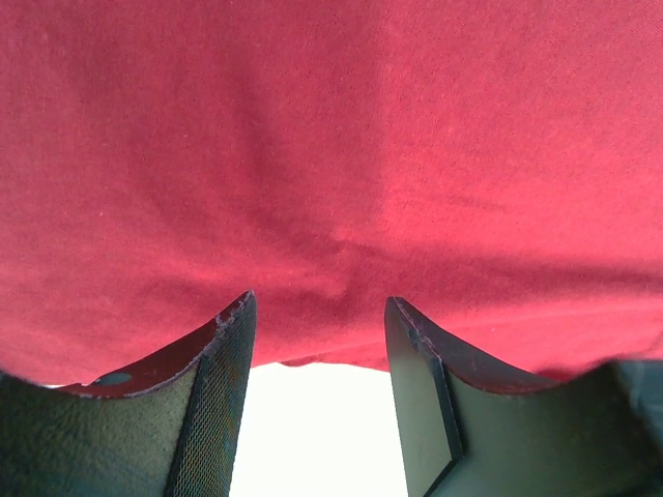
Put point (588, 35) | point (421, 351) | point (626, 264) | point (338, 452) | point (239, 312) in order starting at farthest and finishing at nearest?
point (338, 452) > point (626, 264) > point (588, 35) > point (239, 312) > point (421, 351)

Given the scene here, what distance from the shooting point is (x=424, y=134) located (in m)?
0.16

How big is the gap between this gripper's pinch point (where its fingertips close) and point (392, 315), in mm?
29

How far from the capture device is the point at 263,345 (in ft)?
0.62

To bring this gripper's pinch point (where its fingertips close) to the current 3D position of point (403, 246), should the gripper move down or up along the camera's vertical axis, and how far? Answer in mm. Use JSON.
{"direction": "up", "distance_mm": 20}

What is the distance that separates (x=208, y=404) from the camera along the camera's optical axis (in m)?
0.09

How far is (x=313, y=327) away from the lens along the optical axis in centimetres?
18.6

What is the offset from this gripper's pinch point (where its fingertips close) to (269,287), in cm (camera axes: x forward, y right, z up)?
(3.4, -2.5, 0.2)

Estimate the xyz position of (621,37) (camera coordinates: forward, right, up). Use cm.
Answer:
(14.6, 10.5, 7.7)

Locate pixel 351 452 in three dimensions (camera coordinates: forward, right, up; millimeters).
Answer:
(283, 13, -141)

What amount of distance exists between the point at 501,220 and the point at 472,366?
12.1 cm

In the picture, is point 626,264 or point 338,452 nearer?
point 626,264

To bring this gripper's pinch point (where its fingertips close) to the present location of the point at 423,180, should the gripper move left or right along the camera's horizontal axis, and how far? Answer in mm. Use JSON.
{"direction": "right", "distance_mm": 41}

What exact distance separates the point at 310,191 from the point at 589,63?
11.5 centimetres

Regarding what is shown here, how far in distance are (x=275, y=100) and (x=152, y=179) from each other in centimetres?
5.5

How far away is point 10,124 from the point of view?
0.14 metres

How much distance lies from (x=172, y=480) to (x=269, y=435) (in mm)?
203

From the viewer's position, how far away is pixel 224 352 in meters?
0.10

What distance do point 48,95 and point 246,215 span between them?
76 mm

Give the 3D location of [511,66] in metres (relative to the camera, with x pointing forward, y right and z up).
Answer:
(0.147, 0.065, 0.067)

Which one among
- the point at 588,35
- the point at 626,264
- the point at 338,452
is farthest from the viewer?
the point at 338,452

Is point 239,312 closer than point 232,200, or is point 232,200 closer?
point 239,312

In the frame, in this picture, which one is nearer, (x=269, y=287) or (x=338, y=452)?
(x=269, y=287)

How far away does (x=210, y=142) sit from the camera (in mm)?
147

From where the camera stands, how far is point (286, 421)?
9.89 inches

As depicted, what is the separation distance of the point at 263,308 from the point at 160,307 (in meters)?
0.05

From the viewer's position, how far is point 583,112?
0.16m
